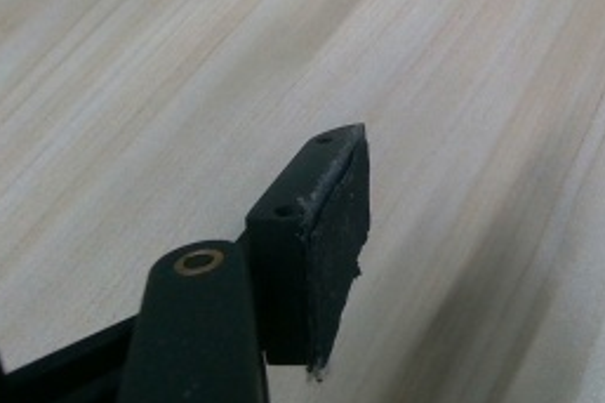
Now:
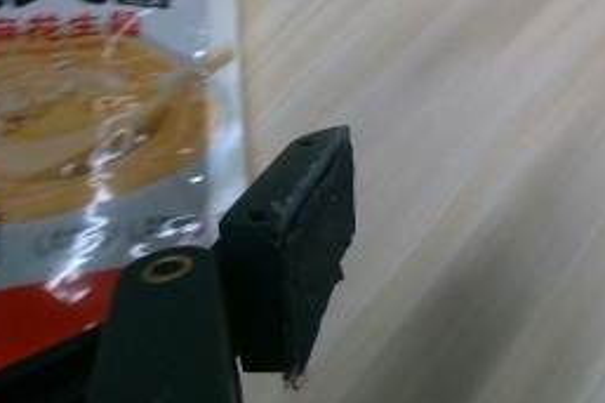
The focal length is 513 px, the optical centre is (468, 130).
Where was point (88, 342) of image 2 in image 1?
on the gripper
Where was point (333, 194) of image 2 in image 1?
on the gripper
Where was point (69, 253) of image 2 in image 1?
out of view
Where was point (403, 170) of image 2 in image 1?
hidden
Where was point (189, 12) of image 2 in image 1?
out of view
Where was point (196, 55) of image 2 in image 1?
out of view
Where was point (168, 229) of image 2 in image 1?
out of view
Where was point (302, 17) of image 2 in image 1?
[31, 81]
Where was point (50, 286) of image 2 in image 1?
out of view
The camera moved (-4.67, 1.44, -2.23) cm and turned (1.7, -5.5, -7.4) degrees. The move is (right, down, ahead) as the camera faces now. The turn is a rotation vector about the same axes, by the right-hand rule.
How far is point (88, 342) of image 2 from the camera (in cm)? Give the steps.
Match in image 1: it moves with the camera, so can't triangulate
Estimated depth ≈ 5.7 cm
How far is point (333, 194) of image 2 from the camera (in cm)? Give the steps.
Match in image 1: it moves with the camera, so can't triangulate
Estimated depth ≈ 8.0 cm
